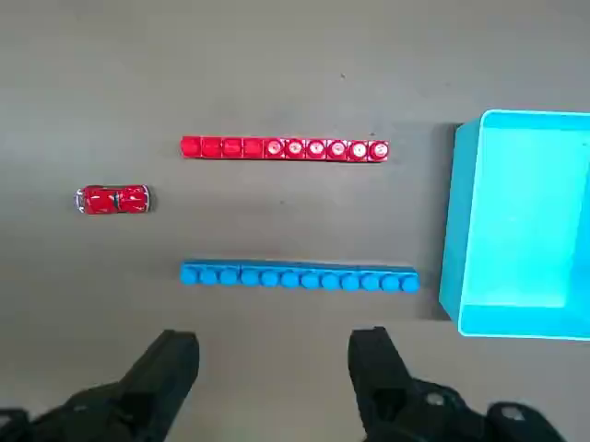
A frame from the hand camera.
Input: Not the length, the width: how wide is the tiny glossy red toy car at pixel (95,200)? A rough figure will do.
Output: about 4 centimeters
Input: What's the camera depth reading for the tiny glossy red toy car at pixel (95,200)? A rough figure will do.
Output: about 55 centimeters
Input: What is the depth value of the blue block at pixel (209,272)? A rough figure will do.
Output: about 55 centimeters
